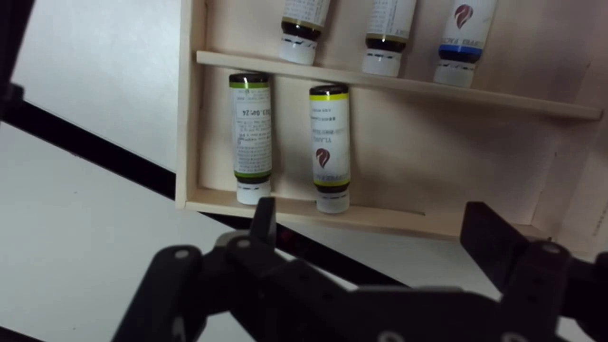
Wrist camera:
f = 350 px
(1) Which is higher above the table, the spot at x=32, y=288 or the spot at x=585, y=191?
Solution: the spot at x=585, y=191
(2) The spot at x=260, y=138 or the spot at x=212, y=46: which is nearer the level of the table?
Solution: the spot at x=212, y=46
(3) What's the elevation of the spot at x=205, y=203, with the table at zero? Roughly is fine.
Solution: approx. 26mm
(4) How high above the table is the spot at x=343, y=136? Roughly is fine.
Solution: approx. 24mm
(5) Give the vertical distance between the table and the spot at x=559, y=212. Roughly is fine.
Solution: approx. 24mm
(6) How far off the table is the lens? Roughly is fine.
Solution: approx. 228mm
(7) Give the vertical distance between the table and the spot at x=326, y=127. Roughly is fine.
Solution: approx. 25mm
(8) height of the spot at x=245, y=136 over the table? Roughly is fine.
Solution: approx. 25mm
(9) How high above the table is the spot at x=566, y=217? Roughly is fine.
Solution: approx. 29mm
